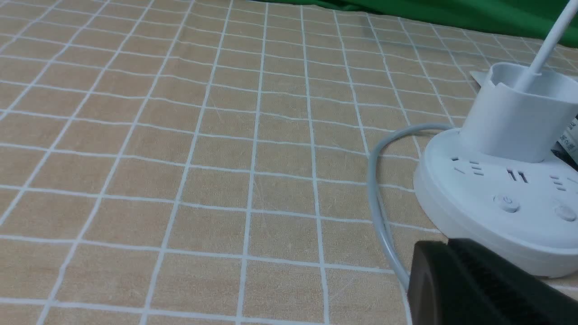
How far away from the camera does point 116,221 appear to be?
0.269 m

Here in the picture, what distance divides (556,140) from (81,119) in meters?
0.379

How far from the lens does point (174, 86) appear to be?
1.321ft

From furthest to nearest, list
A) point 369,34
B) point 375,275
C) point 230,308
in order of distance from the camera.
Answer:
1. point 369,34
2. point 375,275
3. point 230,308

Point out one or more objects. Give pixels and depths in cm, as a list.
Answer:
- power button (505, 203): 27.9 cm

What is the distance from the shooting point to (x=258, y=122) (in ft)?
1.235

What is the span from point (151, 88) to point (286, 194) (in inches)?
7.24

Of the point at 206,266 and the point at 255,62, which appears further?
the point at 255,62

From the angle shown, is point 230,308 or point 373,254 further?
point 373,254

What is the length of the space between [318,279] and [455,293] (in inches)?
6.88

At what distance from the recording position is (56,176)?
0.292 meters

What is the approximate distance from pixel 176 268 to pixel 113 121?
6.46 inches

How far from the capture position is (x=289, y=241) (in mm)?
275

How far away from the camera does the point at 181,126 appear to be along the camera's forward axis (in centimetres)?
35.5

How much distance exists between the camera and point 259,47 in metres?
0.495

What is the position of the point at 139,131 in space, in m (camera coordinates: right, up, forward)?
(-0.126, 0.030, 0.342)

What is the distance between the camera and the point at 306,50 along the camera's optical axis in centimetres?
50.8

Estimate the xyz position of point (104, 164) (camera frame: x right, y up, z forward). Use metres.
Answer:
(-0.140, 0.002, 0.307)
